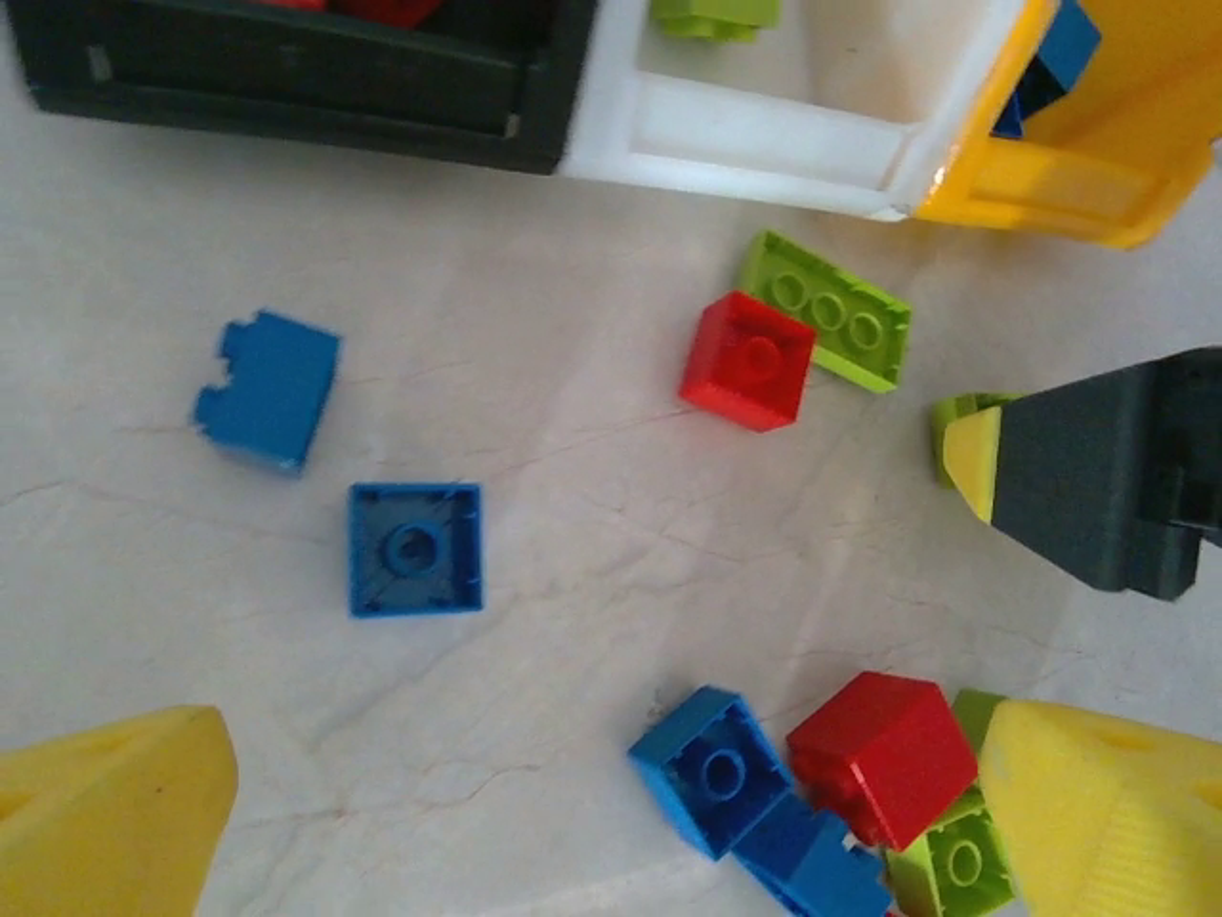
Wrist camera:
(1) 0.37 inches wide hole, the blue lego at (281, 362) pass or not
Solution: no
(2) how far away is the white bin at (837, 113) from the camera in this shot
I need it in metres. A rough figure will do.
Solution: 0.22 metres
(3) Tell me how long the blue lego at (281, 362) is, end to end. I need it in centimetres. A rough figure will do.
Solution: 3 centimetres
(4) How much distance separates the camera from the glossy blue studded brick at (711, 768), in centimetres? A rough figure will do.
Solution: 21 centimetres
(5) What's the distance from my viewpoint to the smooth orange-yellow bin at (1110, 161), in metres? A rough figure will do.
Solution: 0.26 metres
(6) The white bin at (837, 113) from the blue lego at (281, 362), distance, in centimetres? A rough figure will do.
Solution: 17 centimetres
